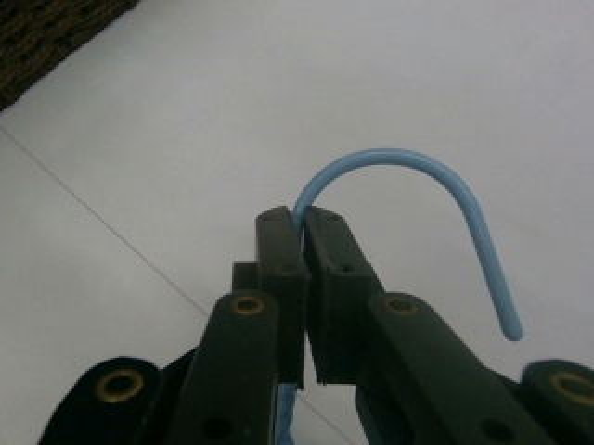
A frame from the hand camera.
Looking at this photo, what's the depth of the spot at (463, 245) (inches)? 7.3
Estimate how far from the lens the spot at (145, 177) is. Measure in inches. 8.0
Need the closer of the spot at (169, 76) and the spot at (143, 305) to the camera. spot at (143, 305)
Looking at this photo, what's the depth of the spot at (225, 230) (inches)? 7.5
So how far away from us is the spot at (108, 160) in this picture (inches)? 8.2
